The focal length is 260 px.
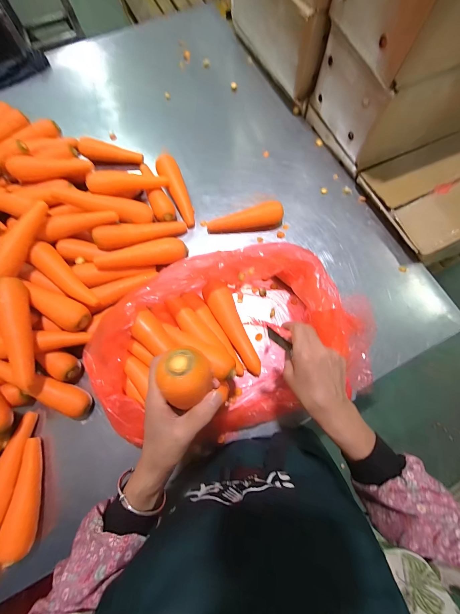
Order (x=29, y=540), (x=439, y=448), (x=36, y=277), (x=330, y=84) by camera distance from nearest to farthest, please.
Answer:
(x=29, y=540) → (x=36, y=277) → (x=330, y=84) → (x=439, y=448)

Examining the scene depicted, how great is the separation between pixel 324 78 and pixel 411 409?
1415 mm

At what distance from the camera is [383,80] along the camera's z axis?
471 mm

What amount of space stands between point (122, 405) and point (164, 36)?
42.79 inches

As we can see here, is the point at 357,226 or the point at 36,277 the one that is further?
the point at 357,226

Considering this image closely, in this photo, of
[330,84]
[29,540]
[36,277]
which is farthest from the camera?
[330,84]

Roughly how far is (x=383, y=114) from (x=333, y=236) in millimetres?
253

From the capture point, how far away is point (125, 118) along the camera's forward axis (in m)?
0.755

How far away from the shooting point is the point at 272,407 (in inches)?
20.01

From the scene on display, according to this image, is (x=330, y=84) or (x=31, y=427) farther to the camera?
(x=330, y=84)

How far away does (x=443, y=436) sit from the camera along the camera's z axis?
4.071ft

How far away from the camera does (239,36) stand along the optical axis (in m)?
0.801

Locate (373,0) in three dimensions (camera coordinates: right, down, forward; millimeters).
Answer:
(242, -518, 431)

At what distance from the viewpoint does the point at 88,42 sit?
2.606ft

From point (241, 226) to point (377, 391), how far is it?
1.168 metres

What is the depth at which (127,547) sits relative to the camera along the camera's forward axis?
262 mm

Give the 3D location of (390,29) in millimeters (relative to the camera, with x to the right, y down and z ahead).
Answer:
(268, -461, 425)

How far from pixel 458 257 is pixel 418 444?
938 millimetres

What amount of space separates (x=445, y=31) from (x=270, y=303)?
53.1cm

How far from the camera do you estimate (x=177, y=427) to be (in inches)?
10.13

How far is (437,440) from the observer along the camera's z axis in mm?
1232

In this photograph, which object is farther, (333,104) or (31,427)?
(333,104)

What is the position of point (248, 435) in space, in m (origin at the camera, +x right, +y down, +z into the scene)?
(0.036, 0.251, 0.500)
